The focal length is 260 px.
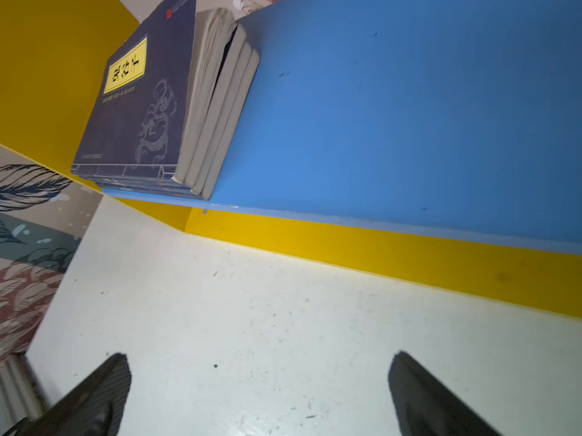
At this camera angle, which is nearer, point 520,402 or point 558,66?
point 558,66

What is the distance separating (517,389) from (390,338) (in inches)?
3.18

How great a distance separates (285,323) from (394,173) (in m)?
0.20

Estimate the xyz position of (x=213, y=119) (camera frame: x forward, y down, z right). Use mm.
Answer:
(190, -69, -58)

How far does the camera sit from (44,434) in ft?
0.18

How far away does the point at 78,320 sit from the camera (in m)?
0.46

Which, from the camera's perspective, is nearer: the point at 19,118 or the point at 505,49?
the point at 505,49

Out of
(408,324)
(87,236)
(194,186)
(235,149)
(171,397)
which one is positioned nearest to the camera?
(194,186)

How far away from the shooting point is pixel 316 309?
0.916ft

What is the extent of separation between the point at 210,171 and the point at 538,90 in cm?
18.0

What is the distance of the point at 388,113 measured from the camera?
0.509ft

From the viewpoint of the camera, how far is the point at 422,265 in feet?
0.80

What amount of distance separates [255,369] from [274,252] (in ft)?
0.40

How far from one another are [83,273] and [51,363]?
15.8 centimetres

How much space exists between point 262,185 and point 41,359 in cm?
61.6

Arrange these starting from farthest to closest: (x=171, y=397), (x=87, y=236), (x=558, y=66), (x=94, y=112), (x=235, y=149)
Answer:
(x=87, y=236)
(x=171, y=397)
(x=94, y=112)
(x=235, y=149)
(x=558, y=66)

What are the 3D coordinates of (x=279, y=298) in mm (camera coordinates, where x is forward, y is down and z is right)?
(301, 85, -15)

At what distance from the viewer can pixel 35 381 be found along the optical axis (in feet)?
1.47

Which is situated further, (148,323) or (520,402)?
(148,323)

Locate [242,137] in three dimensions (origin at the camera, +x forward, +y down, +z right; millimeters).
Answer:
(204, -59, -39)

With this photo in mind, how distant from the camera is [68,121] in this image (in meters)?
0.25

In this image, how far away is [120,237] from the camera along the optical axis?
1.608 feet

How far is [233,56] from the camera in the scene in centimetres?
20.2
